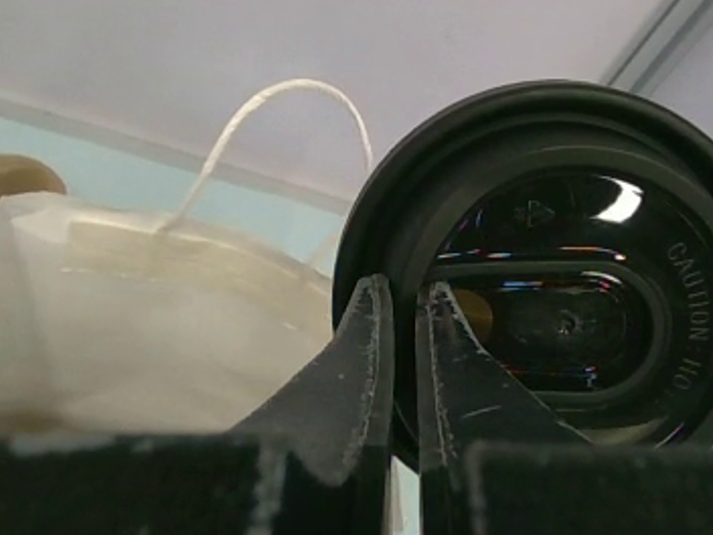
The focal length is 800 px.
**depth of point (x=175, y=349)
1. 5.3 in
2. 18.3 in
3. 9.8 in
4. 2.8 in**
2

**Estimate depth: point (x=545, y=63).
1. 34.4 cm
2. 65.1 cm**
2

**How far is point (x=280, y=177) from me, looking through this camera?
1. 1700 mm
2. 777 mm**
2

